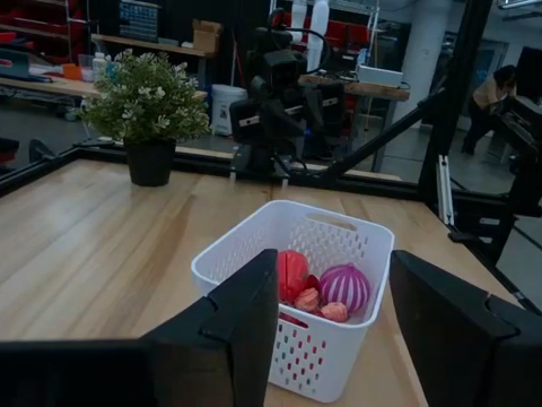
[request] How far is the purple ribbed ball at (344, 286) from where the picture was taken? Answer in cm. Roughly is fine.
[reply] Estimated at 38 cm.
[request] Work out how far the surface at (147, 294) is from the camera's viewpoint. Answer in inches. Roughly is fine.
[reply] 16 in or so.
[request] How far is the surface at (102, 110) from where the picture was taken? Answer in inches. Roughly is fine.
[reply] It's about 23 in away.
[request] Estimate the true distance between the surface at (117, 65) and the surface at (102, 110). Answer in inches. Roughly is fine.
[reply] It comes to 3 in.
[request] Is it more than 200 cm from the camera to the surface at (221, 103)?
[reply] yes
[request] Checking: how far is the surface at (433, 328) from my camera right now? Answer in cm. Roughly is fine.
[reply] 8 cm, roughly.
